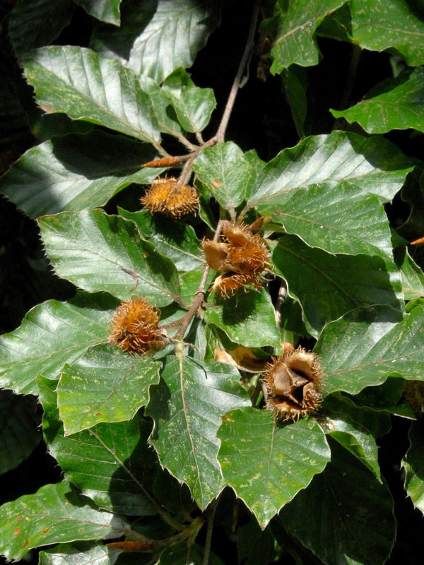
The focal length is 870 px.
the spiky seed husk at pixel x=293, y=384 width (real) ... 24 mm.
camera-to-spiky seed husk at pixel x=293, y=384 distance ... 292 mm.
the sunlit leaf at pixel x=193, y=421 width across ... 34 mm.
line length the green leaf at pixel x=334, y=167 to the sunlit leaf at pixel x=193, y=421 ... 111 mm.
